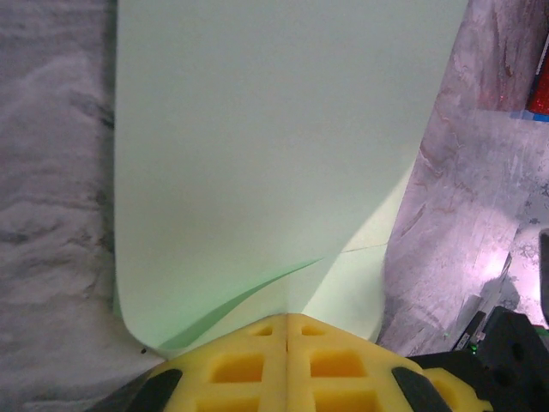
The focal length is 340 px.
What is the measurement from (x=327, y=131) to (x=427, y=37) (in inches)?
2.25

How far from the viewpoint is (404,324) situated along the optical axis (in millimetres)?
191

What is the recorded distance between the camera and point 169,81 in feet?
0.165

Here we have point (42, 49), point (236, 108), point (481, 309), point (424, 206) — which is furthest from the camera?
point (481, 309)

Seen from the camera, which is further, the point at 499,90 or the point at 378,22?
the point at 499,90

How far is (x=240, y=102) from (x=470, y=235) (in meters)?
0.256

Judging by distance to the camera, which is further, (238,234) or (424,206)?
(424,206)

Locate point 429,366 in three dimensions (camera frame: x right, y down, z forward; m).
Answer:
(0.057, 0.061, 0.127)

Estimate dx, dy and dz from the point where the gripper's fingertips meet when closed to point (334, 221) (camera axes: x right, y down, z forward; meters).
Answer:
(0.015, -0.031, 0.005)

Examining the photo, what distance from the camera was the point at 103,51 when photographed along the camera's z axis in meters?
0.043

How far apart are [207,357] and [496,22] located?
186mm

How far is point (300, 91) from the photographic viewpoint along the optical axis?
72 millimetres

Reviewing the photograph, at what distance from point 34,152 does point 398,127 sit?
102 mm

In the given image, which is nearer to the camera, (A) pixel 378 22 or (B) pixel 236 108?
(B) pixel 236 108

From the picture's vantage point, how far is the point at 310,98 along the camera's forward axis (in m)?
0.075

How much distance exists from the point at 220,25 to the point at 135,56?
0.015 m

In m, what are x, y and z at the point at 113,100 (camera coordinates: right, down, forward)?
(-0.022, -0.014, 0.045)

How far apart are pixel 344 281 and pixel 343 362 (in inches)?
1.81

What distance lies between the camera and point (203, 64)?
5.4 centimetres

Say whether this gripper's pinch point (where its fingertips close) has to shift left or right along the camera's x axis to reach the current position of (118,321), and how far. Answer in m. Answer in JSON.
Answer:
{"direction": "left", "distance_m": 0.028}

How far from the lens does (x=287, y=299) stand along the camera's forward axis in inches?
3.62

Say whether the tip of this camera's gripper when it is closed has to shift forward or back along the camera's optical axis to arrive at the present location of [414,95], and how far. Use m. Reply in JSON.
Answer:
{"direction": "forward", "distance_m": 0.021}

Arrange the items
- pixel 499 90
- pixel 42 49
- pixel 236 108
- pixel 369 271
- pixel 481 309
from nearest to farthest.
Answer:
pixel 42 49 → pixel 236 108 → pixel 369 271 → pixel 499 90 → pixel 481 309

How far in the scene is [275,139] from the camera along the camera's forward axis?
0.071 metres

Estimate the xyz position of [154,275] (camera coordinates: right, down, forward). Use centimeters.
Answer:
(-2.2, 1.2, 5.9)

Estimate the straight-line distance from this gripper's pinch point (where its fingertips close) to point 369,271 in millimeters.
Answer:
51

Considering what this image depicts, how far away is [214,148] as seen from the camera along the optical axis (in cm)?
6.0
